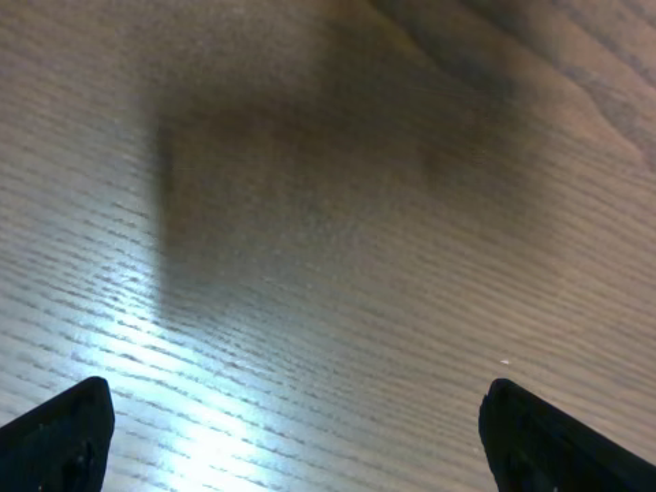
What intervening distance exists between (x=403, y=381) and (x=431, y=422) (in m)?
0.021

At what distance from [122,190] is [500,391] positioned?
118mm

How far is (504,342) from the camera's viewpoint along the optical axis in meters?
0.169

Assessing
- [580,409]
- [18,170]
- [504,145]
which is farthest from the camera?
[580,409]

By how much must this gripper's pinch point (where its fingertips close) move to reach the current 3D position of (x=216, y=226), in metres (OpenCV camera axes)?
(-0.028, -0.040, 0.048)

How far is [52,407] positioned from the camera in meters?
0.074

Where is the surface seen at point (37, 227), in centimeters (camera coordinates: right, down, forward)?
(-9.1, -0.6, 13.2)

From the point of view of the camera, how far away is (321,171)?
0.478 ft

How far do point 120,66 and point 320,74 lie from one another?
61mm

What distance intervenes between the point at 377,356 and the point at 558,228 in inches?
3.10

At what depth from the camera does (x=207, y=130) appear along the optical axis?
137mm

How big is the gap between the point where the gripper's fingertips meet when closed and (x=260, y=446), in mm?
77

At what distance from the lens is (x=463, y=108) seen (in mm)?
150

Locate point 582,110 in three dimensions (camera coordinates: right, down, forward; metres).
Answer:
(0.087, -0.046, 0.158)

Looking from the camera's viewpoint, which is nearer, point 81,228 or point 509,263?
point 81,228

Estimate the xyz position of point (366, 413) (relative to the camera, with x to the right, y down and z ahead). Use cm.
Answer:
(1.4, 6.2, 16.4)

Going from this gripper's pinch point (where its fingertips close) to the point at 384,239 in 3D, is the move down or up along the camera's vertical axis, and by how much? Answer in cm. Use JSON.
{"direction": "up", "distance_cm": 3.6}

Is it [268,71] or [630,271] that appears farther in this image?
[630,271]

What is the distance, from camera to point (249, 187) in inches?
5.60

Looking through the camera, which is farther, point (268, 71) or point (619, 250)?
point (619, 250)

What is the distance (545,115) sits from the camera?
15.6 cm

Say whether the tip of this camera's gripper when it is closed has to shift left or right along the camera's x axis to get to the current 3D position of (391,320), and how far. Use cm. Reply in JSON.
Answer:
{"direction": "right", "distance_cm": 3.1}

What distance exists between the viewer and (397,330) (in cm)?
16.0

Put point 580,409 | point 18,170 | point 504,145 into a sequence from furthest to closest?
point 580,409 → point 504,145 → point 18,170

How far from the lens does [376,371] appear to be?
0.162m
